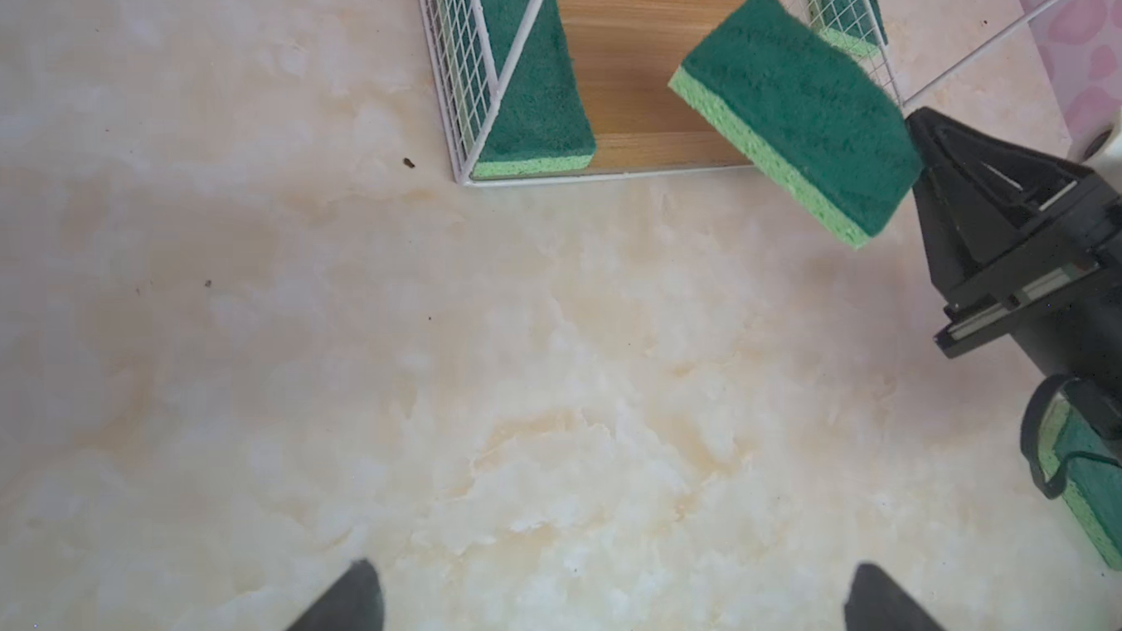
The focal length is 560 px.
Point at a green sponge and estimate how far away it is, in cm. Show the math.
Pixel: (777, 89)
Endpoints: (714, 31), (900, 199)
Span in pixels = sqrt((900 - 714)^2 + (199 - 31)^2) = 251 px
Actual span ≈ 11.0 cm
Distance = focal length * actual span / span in pixels = 560 * 11.0 / 251 = 24.5 cm
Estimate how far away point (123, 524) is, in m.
0.217
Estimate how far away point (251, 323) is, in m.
0.254
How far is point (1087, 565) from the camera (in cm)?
45.8
